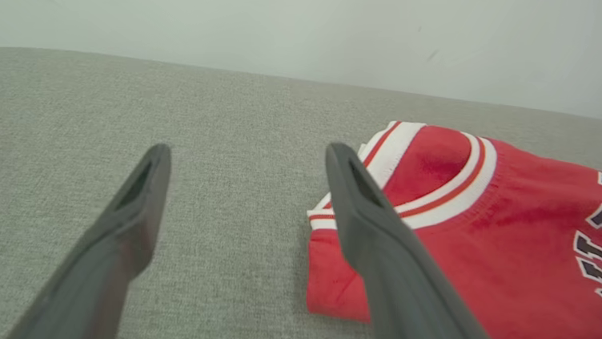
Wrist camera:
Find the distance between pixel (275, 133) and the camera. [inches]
around 11.9in
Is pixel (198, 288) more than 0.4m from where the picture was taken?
nope
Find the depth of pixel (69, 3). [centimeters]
around 47.5cm
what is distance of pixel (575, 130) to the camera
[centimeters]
around 44.5cm
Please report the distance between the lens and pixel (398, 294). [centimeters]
around 7.4cm
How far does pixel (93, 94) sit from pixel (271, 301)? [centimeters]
around 22.5cm
